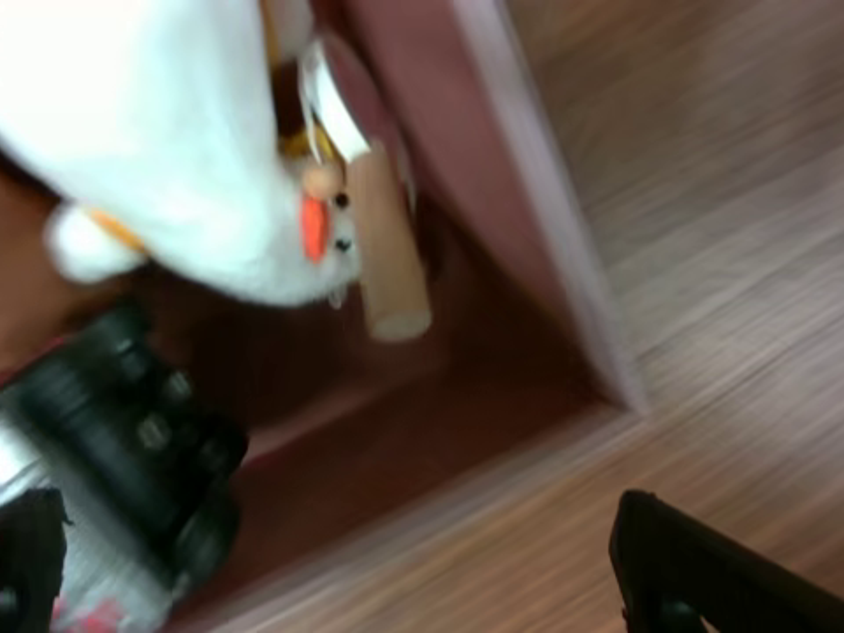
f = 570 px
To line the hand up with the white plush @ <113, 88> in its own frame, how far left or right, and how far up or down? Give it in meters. left: 0.049 meters, then up: 0.063 meters
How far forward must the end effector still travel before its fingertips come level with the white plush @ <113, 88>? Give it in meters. roughly 0.063 meters
